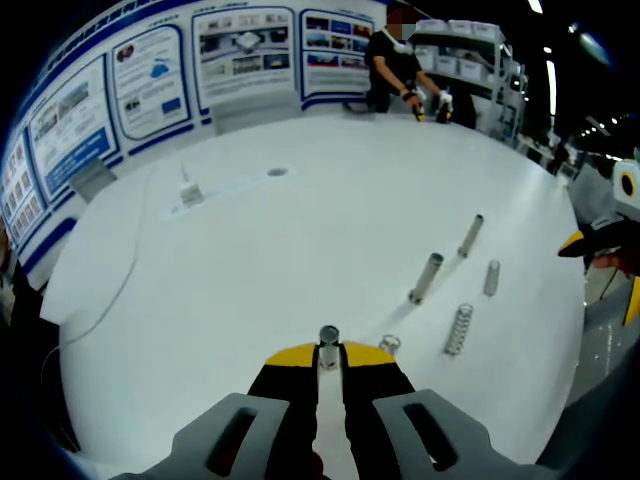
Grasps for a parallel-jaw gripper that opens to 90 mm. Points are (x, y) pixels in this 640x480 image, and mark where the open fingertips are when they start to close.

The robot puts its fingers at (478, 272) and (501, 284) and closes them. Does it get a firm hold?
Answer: Yes

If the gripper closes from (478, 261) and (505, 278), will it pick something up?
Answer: Yes

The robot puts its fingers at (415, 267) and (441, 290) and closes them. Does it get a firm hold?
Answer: Yes

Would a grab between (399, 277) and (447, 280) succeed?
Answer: Yes

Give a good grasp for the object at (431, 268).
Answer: [[409, 271], [441, 289]]

